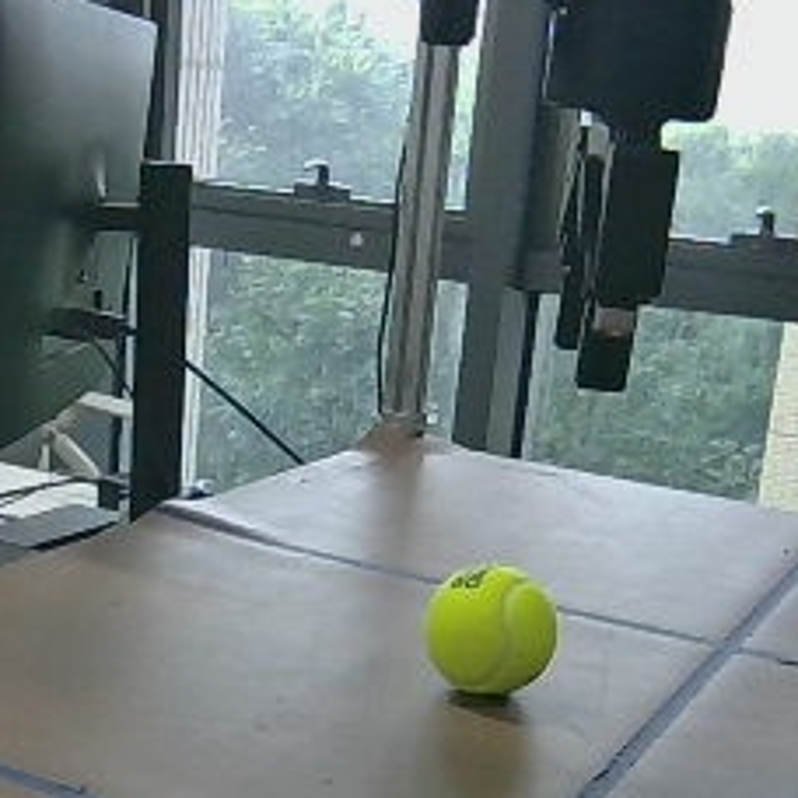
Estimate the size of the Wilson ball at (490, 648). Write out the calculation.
Actual span ≈ 6.5 cm
Endpoints: (490, 565), (490, 694)
Span in pixels = 694 − 565 = 129 px
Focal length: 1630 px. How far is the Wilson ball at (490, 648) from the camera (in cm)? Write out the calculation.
Distance from the camera = focal length × actual span / span in pixels = 1630 × 6.5 / 129 = 82.1 cm
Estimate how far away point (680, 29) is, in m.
0.641
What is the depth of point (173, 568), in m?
1.002
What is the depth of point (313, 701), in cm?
80.1
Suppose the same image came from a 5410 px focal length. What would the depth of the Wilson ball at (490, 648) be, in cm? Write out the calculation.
Distance from the camera = focal length × actual span / span in pixels = 5410 × 6.5 / 129 = 272.6 cm
